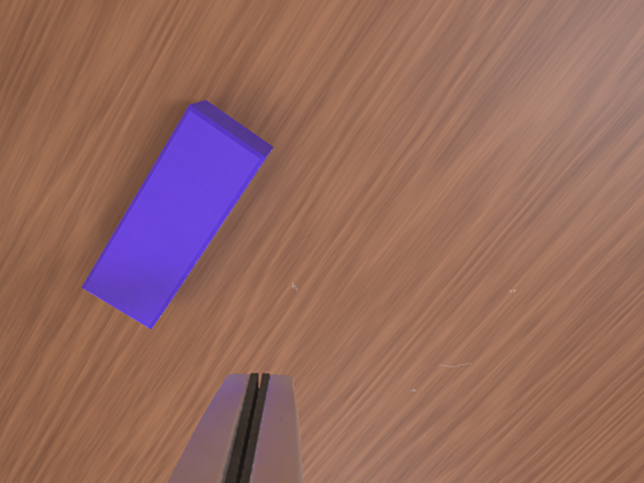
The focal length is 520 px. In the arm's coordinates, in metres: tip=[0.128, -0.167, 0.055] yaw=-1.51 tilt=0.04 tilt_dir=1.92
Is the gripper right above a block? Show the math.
Block: at (176, 212)
Going straight down, the gripper lands at: (294, 250)
Offset right in the image ≈ -0.038 m
Offset up in the image ≈ 0.020 m
Image right, in the arm's axes = (cos(yaw), sin(yaw)) = (cos(-1.51), sin(-1.51)) = (0.061, -0.998)
Image up, in the arm's axes = (-sin(yaw), cos(yaw)) = (0.998, 0.061)
Move = offset right × image right + offset up × image up = -0.038 × (0.061, -0.998) + 0.020 × (0.998, 0.061) = (0.018, 0.039) m
Target = tip + move = (0.128, -0.167) + (0.018, 0.039) = (0.146, -0.128) m
Distance to move = √(0.018² + 0.039²) = 0.043 m
Lined up (within 0.02 m)? 0.043 ≥ 0.02, so no
